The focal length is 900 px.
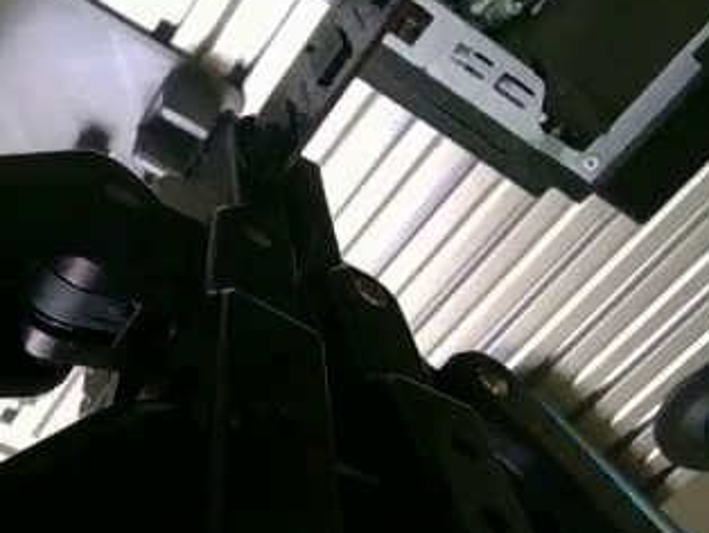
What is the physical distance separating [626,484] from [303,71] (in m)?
0.450

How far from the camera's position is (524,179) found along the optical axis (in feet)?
0.975

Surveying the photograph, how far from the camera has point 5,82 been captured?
1.278 ft

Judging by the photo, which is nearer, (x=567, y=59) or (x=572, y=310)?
(x=567, y=59)

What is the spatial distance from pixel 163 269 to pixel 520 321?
41.6 centimetres

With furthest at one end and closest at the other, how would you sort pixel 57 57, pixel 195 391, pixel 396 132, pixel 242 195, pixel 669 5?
pixel 396 132, pixel 57 57, pixel 669 5, pixel 242 195, pixel 195 391

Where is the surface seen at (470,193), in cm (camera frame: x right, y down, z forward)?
(5.6, -3.7, 45.5)

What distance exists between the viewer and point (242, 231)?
11.7cm

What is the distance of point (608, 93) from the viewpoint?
0.911ft

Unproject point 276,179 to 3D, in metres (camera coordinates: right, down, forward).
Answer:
(-0.013, -0.014, 0.145)

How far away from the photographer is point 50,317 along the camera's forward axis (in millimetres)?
98

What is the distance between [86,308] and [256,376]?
0.026 meters

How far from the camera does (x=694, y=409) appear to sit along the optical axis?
54.4 centimetres

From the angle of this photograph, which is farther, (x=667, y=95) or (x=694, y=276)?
(x=694, y=276)

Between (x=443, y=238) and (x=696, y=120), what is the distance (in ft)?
0.712

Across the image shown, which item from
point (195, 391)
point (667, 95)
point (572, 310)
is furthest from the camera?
point (572, 310)

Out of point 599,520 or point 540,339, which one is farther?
point 540,339

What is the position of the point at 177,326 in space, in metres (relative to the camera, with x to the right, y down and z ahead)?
(-0.021, 0.007, 0.104)

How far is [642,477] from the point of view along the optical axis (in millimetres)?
579

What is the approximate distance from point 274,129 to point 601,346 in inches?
15.52

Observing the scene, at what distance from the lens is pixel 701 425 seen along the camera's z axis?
546 mm

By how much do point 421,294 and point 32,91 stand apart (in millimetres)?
225

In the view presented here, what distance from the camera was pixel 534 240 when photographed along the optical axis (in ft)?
1.563
